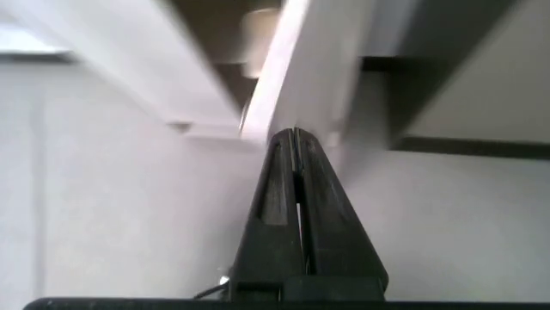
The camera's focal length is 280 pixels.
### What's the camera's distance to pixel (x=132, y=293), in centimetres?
Approx. 89.8 centimetres.

